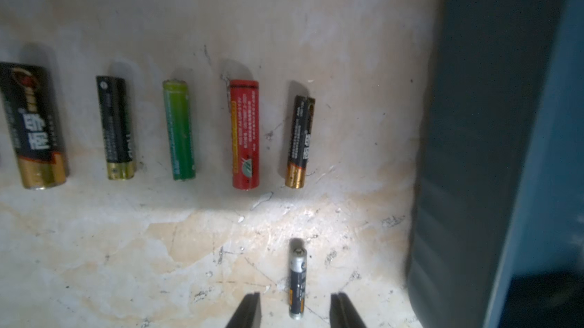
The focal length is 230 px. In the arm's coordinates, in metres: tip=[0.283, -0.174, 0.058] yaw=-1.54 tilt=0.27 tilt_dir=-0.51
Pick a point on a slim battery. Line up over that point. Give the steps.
Slim battery: pixel (298, 277)
Spot straight below the gripper: (291, 247)
Error right in the picture ≈ 0.003 m
Error up in the picture ≈ -0.015 m
Picture right, in the arm's axes = (cos(yaw), sin(yaw)) = (cos(-1.54), sin(-1.54)) = (0.031, -1.000)
Picture up, in the arm's axes = (-sin(yaw), cos(yaw)) = (1.000, 0.031)
Move = error right × picture right + error up × picture up = 0.003 × (0.031, -1.000) + (-0.015) × (1.000, 0.031) = (-0.015, -0.003) m
New position = tip + move = (0.283, -0.174) + (-0.015, -0.003) = (0.268, -0.177) m
Distance to move = √((-0.015)² + (-0.003)²) = 0.015 m
Lined up to begin with (within 0.02 m)? 0.015 < 0.02, so yes
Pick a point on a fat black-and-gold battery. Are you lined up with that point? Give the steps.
Fat black-and-gold battery: pixel (30, 125)
Spot straight below the gripper: (291, 247)
Error right in the picture ≈ -0.108 m
Error up in the picture ≈ 0.067 m
Picture right, in the arm's axes = (cos(yaw), sin(yaw)) = (cos(-1.54), sin(-1.54)) = (0.031, -1.000)
Picture up, in the arm's axes = (-sin(yaw), cos(yaw)) = (1.000, 0.031)
Move = error right × picture right + error up × picture up = -0.108 × (0.031, -1.000) + 0.067 × (1.000, 0.031) = (0.064, 0.110) m
New position = tip + move = (0.283, -0.174) + (0.064, 0.110) = (0.347, -0.064) m
Distance to move = √(0.064² + 0.110²) = 0.127 m
Lined up (within 0.02 m)? 0.127 ≥ 0.02, so no
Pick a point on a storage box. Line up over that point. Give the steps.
Storage box: pixel (499, 144)
Spot straight below the gripper: (291, 247)
Error right in the picture ≈ 0.062 m
Error up in the picture ≈ 0.062 m
Picture right, in the arm's axes = (cos(yaw), sin(yaw)) = (cos(-1.54), sin(-1.54)) = (0.031, -1.000)
Picture up, in the arm's axes = (-sin(yaw), cos(yaw)) = (1.000, 0.031)
Move = error right × picture right + error up × picture up = 0.062 × (0.031, -1.000) + 0.062 × (1.000, 0.031) = (0.064, -0.060) m
New position = tip + move = (0.283, -0.174) + (0.064, -0.060) = (0.347, -0.234) m
Distance to move = √(0.064² + (-0.060)²) = 0.088 m
Lined up to begin with (within 0.02 m)? 0.088 ≥ 0.02, so no
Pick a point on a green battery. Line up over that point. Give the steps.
Green battery: pixel (179, 130)
Spot straight below the gripper: (291, 247)
Error right in the picture ≈ -0.051 m
Error up in the picture ≈ 0.064 m
Picture right, in the arm's axes = (cos(yaw), sin(yaw)) = (cos(-1.54), sin(-1.54)) = (0.031, -1.000)
Picture up, in the arm's axes = (-sin(yaw), cos(yaw)) = (1.000, 0.031)
Move = error right × picture right + error up × picture up = -0.051 × (0.031, -1.000) + 0.064 × (1.000, 0.031) = (0.062, 0.053) m
New position = tip + move = (0.283, -0.174) + (0.062, 0.053) = (0.345, -0.121) m
Distance to move = √(0.062² + 0.053²) = 0.082 m
Lined up to begin with (within 0.02 m)? 0.082 ≥ 0.02, so no
